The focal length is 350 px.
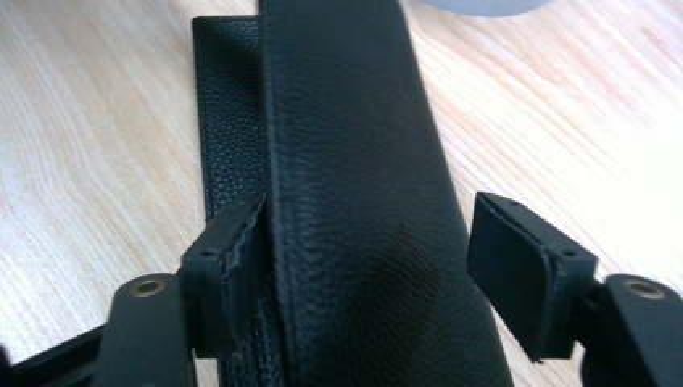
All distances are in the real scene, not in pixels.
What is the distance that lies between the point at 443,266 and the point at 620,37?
217mm

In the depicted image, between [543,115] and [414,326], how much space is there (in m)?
0.15

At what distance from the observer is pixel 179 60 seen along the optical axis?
0.16m

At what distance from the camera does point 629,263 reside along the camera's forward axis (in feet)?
0.53

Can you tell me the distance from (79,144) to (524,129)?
20.2 cm

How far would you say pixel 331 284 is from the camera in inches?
3.19

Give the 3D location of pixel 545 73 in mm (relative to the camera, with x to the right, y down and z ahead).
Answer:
(114, -67, 194)

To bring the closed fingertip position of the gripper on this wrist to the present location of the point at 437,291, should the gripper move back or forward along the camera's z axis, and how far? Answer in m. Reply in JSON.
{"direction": "back", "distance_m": 0.017}

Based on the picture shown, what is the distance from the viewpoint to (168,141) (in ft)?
0.47

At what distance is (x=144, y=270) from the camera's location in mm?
127

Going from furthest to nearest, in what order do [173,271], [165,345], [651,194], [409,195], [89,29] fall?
[651,194]
[89,29]
[173,271]
[409,195]
[165,345]

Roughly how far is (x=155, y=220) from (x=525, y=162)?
16.8 cm

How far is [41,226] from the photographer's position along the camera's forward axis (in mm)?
126

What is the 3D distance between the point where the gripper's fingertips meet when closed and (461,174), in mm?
71

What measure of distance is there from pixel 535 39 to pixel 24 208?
0.26 meters

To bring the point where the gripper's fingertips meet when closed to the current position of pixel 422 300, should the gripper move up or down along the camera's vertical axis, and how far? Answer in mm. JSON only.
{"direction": "down", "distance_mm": 22}

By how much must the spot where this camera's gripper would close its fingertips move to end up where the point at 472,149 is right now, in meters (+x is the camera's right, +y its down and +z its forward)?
(0.055, -0.028, 0.056)

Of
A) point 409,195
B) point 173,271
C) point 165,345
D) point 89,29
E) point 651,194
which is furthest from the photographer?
point 651,194

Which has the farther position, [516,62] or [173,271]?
[516,62]

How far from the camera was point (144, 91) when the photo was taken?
0.15 meters

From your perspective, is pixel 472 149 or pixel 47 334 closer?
pixel 47 334

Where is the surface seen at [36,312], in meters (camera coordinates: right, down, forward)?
(-0.102, 0.040, 0.117)

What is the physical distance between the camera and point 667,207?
0.18m

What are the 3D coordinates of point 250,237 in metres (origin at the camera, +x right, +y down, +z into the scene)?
(-0.020, 0.010, 0.076)

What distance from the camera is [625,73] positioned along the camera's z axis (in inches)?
8.05

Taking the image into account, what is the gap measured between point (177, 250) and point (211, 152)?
1.55 inches

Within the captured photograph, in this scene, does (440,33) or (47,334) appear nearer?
(47,334)
